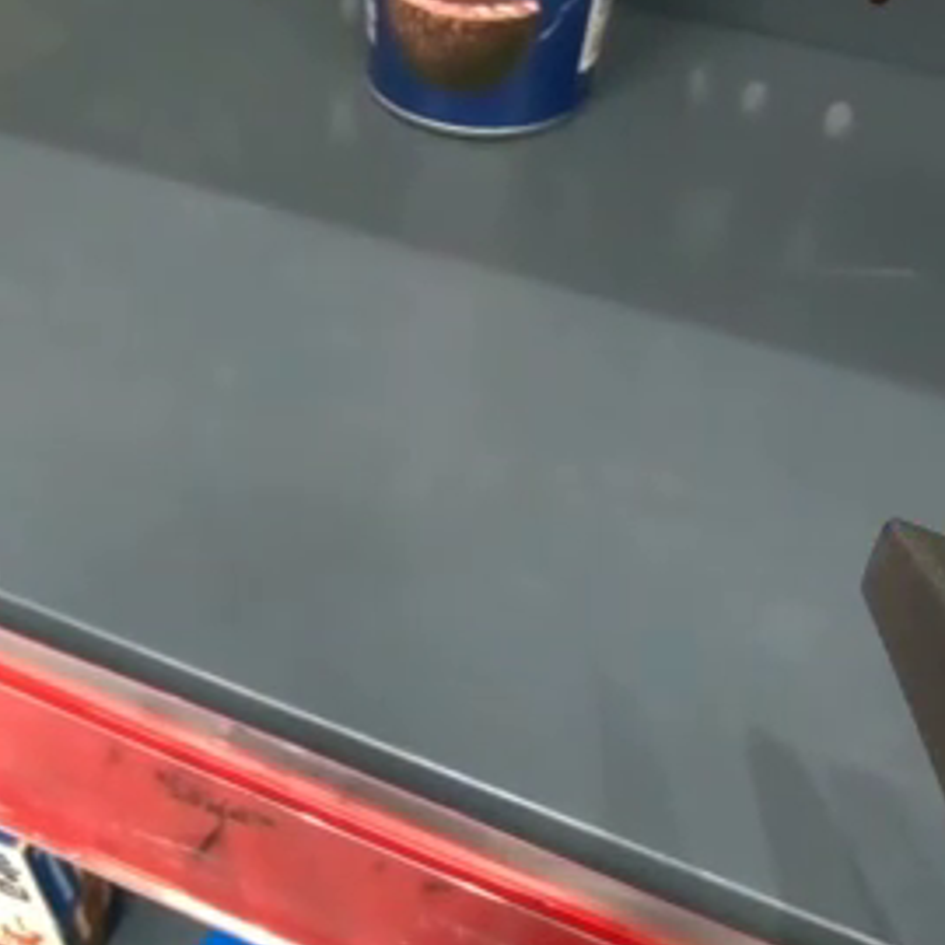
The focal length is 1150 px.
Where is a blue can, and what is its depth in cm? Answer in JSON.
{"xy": [488, 26], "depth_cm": 28.6}
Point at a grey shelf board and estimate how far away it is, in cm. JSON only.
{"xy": [435, 425], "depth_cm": 24.4}
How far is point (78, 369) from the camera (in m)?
0.25
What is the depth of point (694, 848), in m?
0.19
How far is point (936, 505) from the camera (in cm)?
23.0
